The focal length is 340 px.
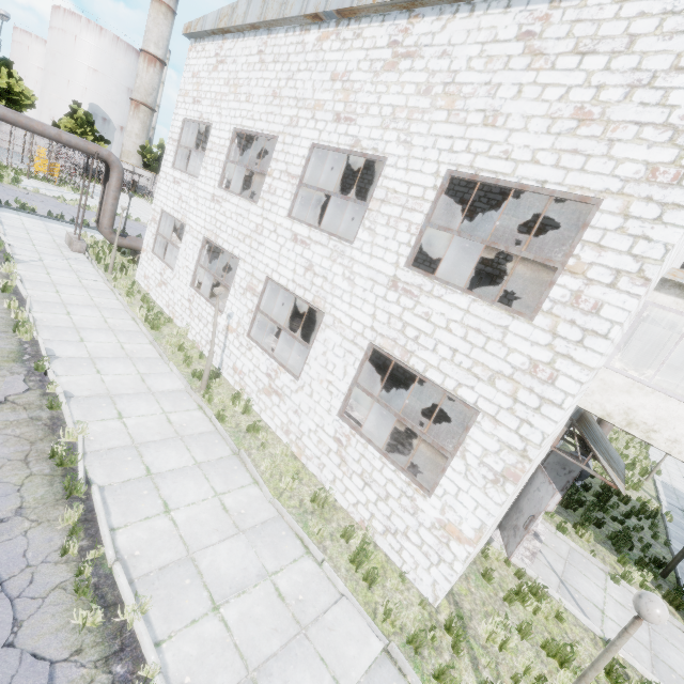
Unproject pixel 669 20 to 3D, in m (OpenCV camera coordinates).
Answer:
(4.74, -4.64, 4.95)

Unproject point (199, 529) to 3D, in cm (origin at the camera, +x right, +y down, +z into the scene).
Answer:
(-266, 349, 637)

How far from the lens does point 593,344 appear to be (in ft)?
17.6

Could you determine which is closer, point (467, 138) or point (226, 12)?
point (467, 138)

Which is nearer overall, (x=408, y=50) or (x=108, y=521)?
(x=108, y=521)

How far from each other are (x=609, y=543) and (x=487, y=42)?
49.7 ft

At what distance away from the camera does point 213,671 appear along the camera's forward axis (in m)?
4.59

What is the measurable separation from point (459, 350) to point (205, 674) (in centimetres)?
629

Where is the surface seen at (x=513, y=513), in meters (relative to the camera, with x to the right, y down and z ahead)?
(4.52, 4.52, 9.01)

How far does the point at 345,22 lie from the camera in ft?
29.5

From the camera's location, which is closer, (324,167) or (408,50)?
(408,50)

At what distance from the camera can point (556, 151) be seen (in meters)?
5.79

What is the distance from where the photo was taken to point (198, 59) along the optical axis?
14.2m

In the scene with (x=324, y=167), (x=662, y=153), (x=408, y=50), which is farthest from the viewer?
(x=324, y=167)

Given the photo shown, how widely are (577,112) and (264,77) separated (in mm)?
9786

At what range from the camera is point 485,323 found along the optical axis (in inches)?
252

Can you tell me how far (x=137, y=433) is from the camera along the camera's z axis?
7.96 m

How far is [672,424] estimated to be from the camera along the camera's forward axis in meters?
6.62

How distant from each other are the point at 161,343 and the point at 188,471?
6440 mm

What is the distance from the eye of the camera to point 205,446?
845cm

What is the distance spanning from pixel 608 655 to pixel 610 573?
823 centimetres

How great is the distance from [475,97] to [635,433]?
7.46 meters

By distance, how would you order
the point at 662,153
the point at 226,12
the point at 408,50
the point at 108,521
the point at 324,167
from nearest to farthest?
the point at 662,153 → the point at 108,521 → the point at 408,50 → the point at 226,12 → the point at 324,167
